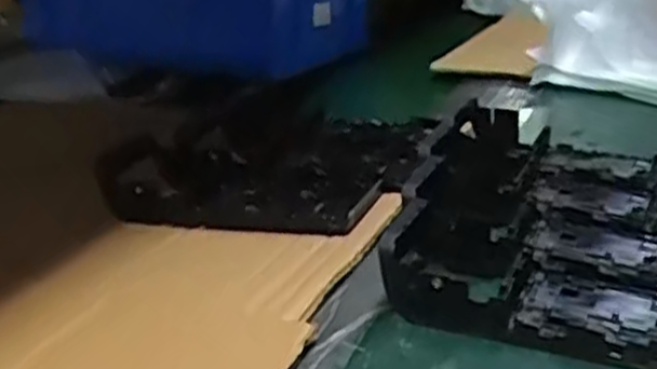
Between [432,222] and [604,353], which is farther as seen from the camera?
[432,222]

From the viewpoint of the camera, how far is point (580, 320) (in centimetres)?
49.6

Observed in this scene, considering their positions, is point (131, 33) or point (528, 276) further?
point (131, 33)

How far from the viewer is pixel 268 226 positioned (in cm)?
63.0

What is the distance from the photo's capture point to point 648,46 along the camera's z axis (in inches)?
40.17

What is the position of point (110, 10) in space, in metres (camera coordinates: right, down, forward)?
(-0.270, -0.216, 1.054)

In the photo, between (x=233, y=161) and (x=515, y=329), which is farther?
(x=233, y=161)

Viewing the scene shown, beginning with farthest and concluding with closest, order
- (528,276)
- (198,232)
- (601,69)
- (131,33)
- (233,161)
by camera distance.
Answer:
(131,33)
(601,69)
(233,161)
(198,232)
(528,276)

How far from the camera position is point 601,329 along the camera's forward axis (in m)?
0.484

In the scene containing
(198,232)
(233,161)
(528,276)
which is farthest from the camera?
(233,161)

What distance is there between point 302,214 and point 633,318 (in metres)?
0.245

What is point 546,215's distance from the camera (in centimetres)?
63.1

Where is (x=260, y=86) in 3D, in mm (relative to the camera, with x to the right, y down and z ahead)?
(-77, -112, 977)

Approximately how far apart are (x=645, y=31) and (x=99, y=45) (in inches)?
25.91

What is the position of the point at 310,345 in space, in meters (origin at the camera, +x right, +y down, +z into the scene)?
(-0.010, 0.091, 0.484)

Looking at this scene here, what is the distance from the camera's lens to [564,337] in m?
0.477

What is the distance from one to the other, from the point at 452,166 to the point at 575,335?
23.0cm

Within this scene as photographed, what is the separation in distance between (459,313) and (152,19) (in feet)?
2.158

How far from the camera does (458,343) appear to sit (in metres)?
0.489

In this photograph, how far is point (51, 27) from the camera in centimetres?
105.8

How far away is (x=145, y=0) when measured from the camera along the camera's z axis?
102.3cm

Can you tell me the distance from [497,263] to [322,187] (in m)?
0.168

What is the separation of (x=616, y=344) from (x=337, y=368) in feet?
0.498
